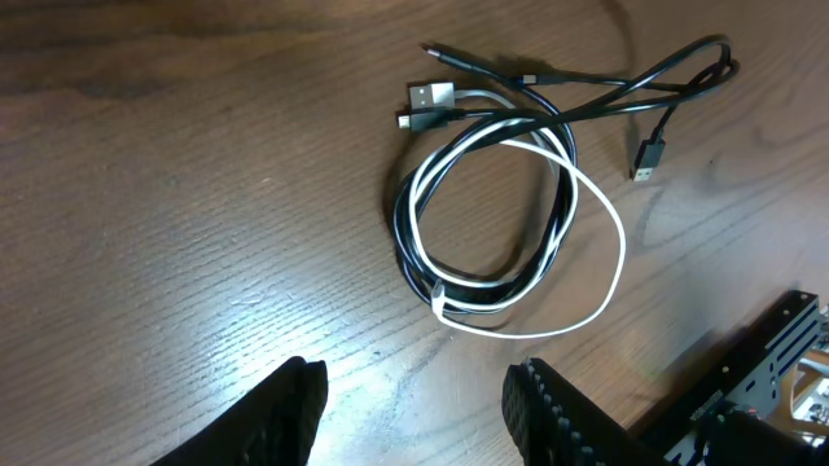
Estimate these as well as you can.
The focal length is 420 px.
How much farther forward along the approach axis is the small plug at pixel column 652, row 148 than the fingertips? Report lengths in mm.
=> 218 mm
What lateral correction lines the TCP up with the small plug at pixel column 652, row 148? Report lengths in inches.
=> 6.5 in right
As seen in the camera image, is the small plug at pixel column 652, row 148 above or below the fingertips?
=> above
